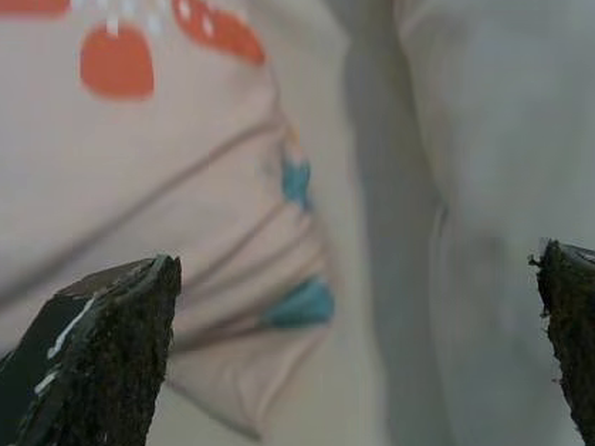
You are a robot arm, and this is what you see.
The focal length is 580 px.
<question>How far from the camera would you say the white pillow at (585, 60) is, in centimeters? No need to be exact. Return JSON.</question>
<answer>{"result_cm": 20}</answer>
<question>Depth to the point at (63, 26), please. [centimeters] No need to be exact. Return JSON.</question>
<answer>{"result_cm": 32}</answer>
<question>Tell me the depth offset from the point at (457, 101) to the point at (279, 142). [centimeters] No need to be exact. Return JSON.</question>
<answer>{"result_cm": 10}</answer>
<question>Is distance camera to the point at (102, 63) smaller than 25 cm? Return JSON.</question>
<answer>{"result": false}</answer>
